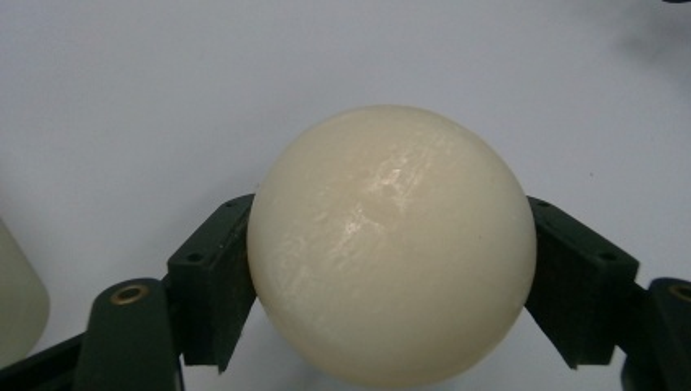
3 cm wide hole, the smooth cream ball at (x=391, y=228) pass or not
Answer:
No.
